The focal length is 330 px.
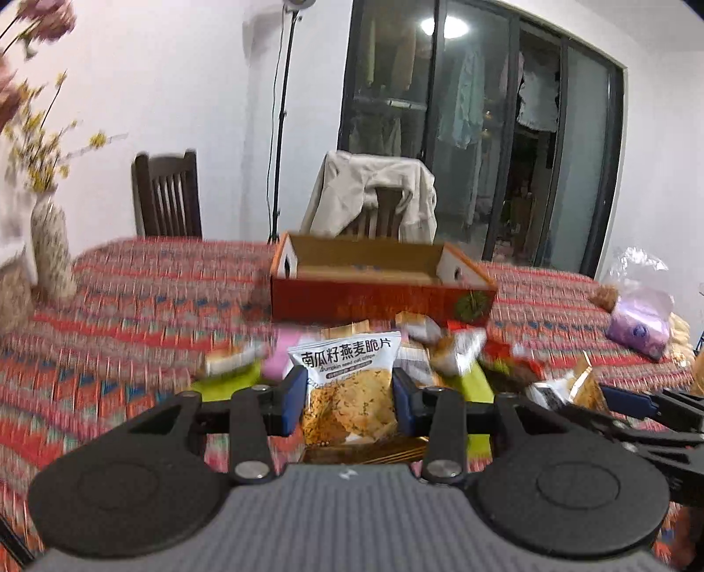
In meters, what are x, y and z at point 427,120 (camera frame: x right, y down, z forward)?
(0.498, -1.107, 1.864)

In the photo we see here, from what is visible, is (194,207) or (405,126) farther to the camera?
(405,126)

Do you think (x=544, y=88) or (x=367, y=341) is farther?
(x=544, y=88)

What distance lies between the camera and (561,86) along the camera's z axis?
1698 millimetres

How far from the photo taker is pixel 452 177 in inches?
88.46

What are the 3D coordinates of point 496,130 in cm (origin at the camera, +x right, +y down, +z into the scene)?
(106.9, -118.8, 202.5)

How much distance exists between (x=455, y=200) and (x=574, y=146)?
1.092m

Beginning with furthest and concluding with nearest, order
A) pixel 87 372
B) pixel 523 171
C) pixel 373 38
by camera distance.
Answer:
pixel 523 171
pixel 373 38
pixel 87 372

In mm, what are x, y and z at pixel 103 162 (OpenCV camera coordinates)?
(-605, -323, 593)

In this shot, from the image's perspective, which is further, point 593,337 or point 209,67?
point 209,67

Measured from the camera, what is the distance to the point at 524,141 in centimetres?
267.7

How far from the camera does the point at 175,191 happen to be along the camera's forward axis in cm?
97.6

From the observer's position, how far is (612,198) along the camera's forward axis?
1.997 metres

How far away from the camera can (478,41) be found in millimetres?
1654

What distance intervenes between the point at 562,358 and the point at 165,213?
43.11 inches

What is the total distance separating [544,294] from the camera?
0.633 meters

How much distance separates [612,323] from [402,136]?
184.7cm

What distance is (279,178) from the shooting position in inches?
71.98

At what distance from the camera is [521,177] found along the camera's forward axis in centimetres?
309.0

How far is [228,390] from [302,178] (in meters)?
1.765

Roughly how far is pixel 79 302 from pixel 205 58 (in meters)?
1.159

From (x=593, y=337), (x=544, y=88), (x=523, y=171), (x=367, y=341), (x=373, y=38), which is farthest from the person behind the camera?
(x=523, y=171)

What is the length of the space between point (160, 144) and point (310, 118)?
3.591ft
